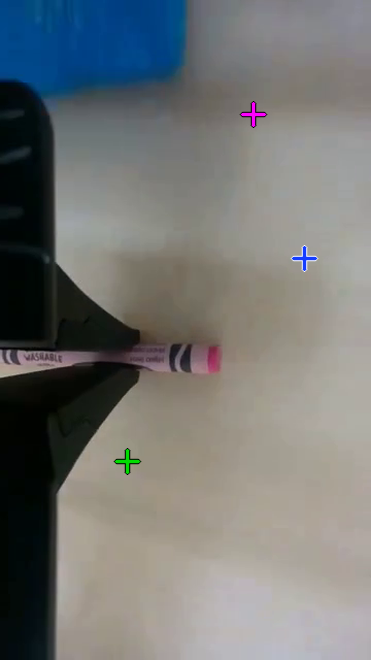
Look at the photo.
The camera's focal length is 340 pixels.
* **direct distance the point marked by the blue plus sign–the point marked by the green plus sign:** 0.086 m
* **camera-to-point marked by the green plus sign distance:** 0.113 m
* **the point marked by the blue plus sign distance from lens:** 0.094 m
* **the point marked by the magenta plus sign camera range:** 0.095 m
